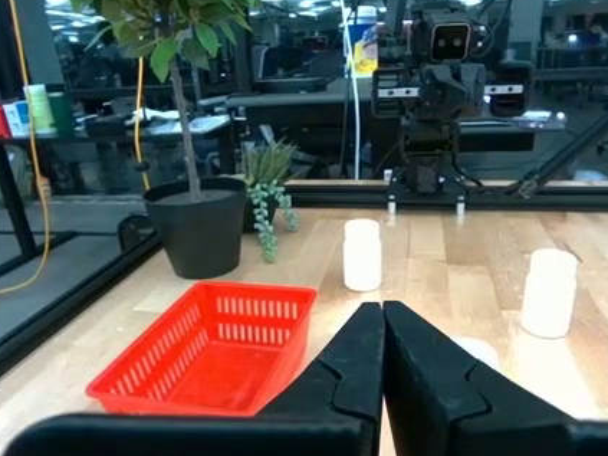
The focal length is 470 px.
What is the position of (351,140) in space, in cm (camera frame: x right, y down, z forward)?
(11.4, -20.7, 110.8)

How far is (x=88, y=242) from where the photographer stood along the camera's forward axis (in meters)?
2.975

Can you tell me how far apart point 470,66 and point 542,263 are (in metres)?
0.273

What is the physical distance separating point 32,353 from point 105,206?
11.474ft

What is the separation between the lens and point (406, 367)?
7.8cm

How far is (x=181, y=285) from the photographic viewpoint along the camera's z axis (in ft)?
1.782

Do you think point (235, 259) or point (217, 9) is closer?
point (217, 9)

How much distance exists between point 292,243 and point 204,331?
24.7cm

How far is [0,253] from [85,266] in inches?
26.28

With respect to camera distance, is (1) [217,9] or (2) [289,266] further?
(2) [289,266]

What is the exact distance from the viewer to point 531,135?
3.475ft

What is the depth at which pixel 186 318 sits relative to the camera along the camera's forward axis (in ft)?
1.294

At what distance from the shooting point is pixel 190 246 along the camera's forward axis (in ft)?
1.746

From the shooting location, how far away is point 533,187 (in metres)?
0.693

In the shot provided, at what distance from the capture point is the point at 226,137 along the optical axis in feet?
7.282

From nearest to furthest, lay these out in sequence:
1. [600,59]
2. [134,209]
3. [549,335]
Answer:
[549,335] < [600,59] < [134,209]

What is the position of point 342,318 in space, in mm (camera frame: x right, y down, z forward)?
(38, 89, 453)

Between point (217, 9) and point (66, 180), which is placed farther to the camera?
point (66, 180)

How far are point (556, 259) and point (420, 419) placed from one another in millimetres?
370

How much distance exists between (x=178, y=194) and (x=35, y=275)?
7.821 ft

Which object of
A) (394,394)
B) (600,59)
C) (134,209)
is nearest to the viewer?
(394,394)

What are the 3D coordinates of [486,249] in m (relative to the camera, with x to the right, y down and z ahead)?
(0.233, 0.028, 0.580)

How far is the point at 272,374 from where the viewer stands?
29.8 centimetres
